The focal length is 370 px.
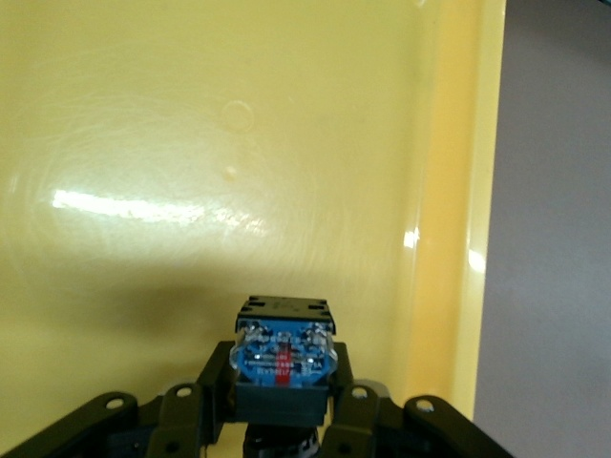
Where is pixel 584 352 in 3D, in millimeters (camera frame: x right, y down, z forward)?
(193, 85, 255)

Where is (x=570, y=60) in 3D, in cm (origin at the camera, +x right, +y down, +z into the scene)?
(19.1, -12.4, 26.6)

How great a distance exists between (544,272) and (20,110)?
1.006 ft

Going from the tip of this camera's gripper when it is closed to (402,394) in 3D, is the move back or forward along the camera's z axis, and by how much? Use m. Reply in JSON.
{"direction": "forward", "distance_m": 0.042}

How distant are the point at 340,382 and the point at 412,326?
9.7 cm

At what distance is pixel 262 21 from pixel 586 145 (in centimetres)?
24.5

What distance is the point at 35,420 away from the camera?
0.15 metres

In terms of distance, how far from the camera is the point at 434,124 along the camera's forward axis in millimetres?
219

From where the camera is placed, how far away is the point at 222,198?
180mm

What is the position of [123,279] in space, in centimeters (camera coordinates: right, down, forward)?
(-8.3, 2.2, 16.5)

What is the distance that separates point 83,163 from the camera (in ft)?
0.53

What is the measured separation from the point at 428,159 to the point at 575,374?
18.3 cm

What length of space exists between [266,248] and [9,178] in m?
0.11

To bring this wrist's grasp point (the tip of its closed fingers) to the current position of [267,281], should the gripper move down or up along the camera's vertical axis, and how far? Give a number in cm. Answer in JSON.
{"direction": "up", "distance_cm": 3.4}

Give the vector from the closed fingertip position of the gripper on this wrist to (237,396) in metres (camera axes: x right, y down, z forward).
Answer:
(-0.012, -0.005, -0.043)

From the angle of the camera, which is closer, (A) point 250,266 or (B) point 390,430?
(B) point 390,430

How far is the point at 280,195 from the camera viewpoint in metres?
0.19

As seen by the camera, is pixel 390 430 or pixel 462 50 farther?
pixel 462 50

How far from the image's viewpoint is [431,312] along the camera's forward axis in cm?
20.2

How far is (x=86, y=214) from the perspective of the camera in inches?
6.34

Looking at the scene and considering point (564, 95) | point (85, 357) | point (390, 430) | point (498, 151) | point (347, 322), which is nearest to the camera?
point (390, 430)

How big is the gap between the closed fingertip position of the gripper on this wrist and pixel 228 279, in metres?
0.05

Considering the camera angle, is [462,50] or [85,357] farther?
[462,50]

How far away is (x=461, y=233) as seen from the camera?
19.3 centimetres

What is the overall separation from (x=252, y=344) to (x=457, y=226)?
0.418ft

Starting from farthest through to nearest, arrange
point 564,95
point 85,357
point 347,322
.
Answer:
point 564,95 → point 347,322 → point 85,357

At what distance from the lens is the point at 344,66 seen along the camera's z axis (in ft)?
0.67
